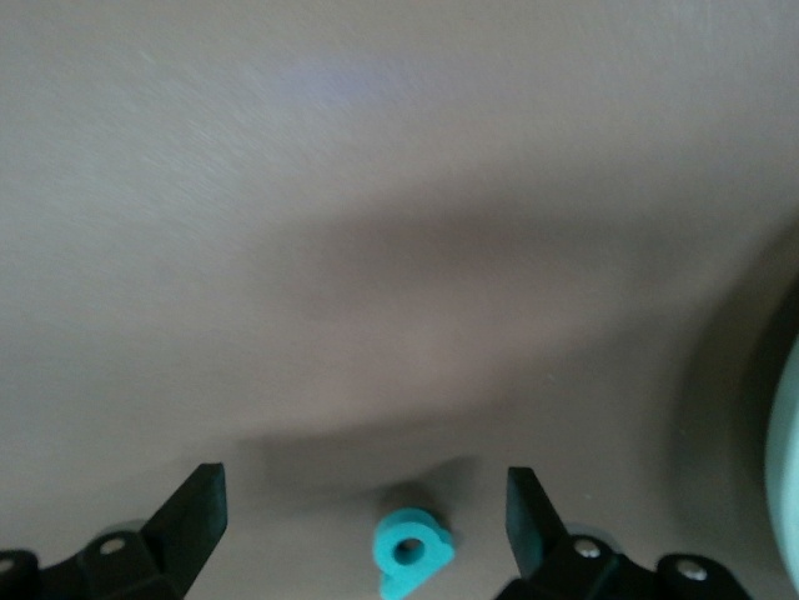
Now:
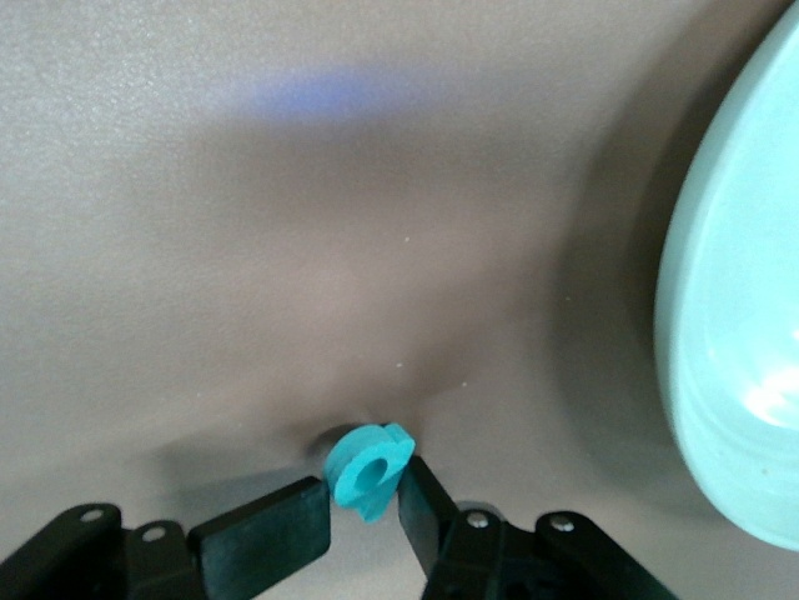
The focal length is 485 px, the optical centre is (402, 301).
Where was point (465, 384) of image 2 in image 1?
[588, 496]
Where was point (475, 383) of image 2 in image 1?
[597, 496]
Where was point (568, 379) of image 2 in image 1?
[681, 501]
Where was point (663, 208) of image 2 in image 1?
[770, 362]
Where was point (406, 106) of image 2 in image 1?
[559, 279]
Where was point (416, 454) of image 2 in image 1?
on the gripper
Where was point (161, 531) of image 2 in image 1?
on the gripper
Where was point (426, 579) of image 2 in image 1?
on the gripper
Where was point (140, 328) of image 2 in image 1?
[340, 429]
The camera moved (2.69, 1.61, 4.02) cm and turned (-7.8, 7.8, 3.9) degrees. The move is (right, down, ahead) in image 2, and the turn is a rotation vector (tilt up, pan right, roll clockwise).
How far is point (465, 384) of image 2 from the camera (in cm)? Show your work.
Match in image 1: (588, 496)
Lens distortion: small
With the camera's turn undone = (588, 496) rotated by (7.8, -7.8, -3.9) degrees = (519, 407)
Parallax in x = 519 - 465 = 54 px
Pixels from centre = 519 - 402 = 117 px
Depth = (focal length × move right - pixels from centre × move ahead) / parallax = (485 × 2.69 - 117 × 4.02) / 54 = (1304.65 - 470.34) / 54 = 834.31 / 54 = 15.5 cm
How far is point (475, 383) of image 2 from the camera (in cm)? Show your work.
Match in image 1: (597, 496)
Lens distortion: small
With the camera's turn undone = (597, 496) rotated by (7.8, -7.8, -3.9) degrees = (527, 406)
Parallax in x = 527 - 475 = 52 px
Pixels from centre = 527 - 402 = 125 px
Depth = (focal length × move right - pixels from centre × move ahead) / parallax = (485 × 2.69 - 125 × 4.02) / 52 = (1304.65 - 502.5) / 52 = 802.15 / 52 = 15.4 cm
